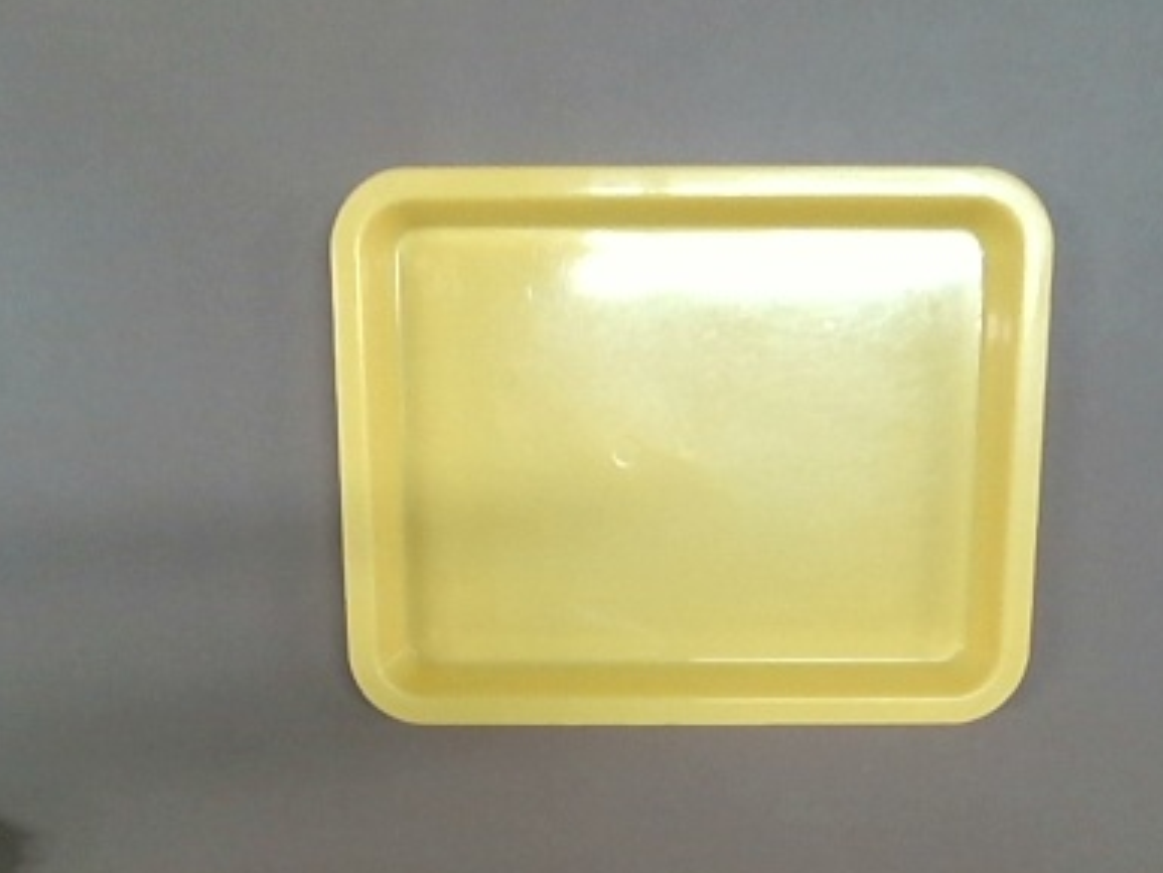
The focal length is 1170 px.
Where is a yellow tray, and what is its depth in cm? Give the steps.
Pixel: (693, 427)
Edge pixels: (342, 447), (1037, 447)
Size in pixels = 1037 - 342 = 695 px
True size ~ 33.2 cm
Distance = focal length * true size / size in pixels = 1170 * 33.2 / 695 = 55.9 cm
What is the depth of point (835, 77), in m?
0.547
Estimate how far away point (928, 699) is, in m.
0.579
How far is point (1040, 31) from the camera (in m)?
0.542
